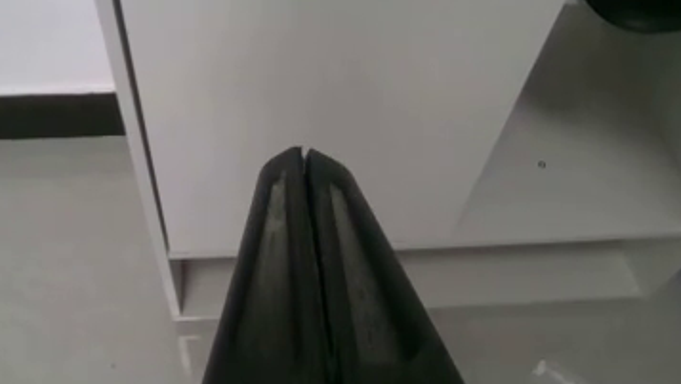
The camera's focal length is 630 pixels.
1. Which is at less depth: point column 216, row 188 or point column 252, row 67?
Point column 252, row 67.
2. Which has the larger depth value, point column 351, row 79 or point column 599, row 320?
Point column 599, row 320.
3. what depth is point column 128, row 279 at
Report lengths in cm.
53.2 cm.
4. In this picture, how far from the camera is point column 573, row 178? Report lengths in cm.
50.2 cm.
